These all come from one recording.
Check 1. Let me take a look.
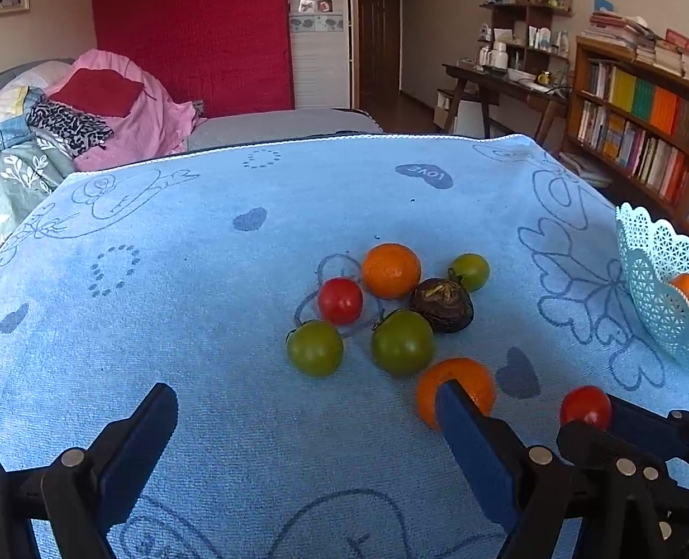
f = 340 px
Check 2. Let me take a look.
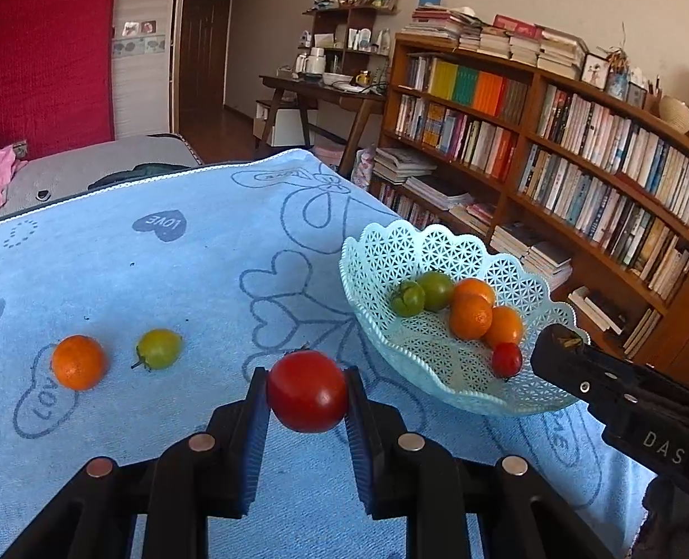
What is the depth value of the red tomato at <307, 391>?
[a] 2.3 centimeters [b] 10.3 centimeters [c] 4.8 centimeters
b
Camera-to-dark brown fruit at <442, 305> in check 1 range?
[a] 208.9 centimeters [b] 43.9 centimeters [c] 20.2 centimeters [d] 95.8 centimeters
c
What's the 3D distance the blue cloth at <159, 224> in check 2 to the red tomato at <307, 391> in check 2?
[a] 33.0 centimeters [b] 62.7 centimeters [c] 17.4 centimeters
a
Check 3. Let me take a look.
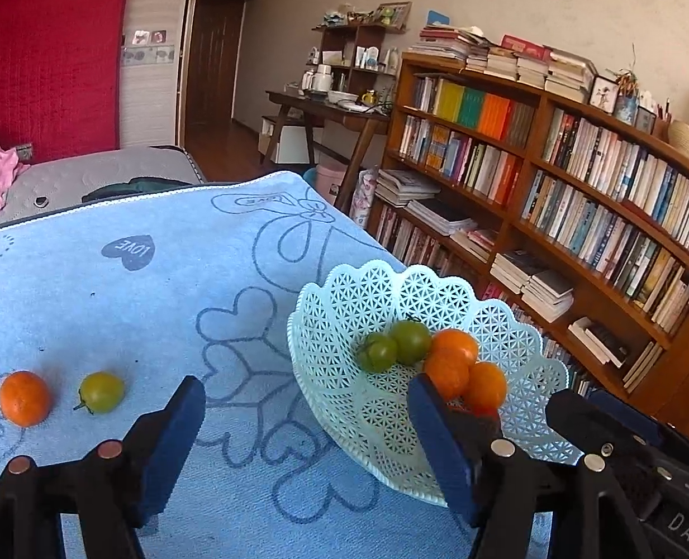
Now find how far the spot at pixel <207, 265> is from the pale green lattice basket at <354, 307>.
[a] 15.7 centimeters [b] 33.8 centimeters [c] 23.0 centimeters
a
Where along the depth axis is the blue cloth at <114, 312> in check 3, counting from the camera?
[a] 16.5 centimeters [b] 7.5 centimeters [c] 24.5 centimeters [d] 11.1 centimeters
c
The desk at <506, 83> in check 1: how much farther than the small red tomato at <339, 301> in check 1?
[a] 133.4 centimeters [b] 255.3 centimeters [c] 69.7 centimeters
a
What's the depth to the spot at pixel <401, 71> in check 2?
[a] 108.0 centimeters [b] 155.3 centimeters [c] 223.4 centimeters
b
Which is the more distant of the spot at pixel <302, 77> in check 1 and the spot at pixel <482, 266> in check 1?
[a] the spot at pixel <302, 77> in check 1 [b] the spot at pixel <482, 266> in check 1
a
